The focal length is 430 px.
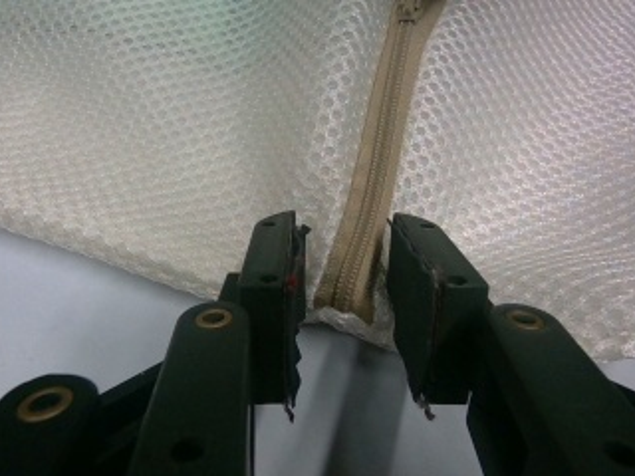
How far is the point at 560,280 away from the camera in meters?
0.096

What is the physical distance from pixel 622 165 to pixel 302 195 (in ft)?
0.273

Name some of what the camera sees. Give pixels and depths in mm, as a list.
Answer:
- zipper tape (374,157): 103 mm

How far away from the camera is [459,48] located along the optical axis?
120mm

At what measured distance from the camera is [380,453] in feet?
0.320

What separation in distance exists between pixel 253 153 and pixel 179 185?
22mm

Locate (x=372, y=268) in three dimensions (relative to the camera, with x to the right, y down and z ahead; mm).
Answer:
(12, 7, 94)

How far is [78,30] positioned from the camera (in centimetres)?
13.7

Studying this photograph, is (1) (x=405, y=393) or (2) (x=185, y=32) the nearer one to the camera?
(1) (x=405, y=393)

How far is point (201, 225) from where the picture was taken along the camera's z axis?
10.7 cm

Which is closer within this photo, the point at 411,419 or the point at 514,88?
the point at 411,419

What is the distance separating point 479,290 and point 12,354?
112 millimetres

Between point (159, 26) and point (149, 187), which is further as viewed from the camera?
point (159, 26)

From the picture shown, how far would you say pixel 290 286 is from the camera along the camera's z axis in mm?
78

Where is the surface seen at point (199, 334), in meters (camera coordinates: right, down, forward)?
(-0.018, 0.014, 0.064)

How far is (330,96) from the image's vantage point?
10.4 cm

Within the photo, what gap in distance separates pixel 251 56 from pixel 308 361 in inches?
3.82

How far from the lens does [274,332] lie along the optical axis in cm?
7.3
